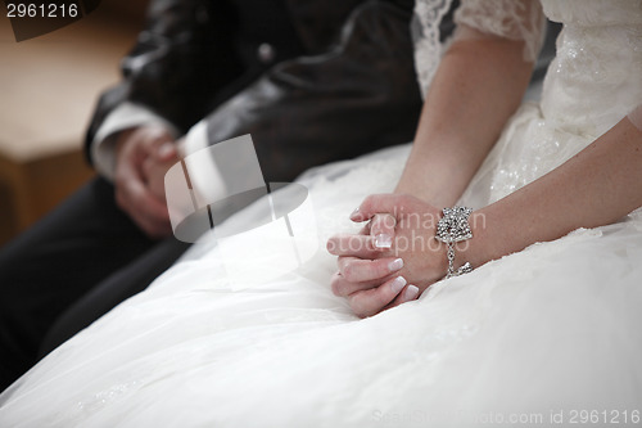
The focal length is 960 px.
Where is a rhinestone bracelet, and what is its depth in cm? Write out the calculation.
Location: (453, 235)
Edges: (453, 207), (455, 275)
Apparent size = √((455 - 453)² + (275 - 207)²) = 68 px
Real size ≈ 5.0 cm
Distance = focal length × real size / apparent size = 960 × 5.0 / 68 = 70.6 cm
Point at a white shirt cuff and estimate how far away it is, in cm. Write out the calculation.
Location: (114, 127)
Edges: (93, 160), (149, 109)
Apparent size = √((149 - 93)² + (160 - 109)²) = 76 px
Real size ≈ 8.8 cm
Distance = focal length × real size / apparent size = 960 × 8.8 / 76 = 111.2 cm
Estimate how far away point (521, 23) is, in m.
0.813
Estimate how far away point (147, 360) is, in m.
0.666
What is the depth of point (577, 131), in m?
0.745
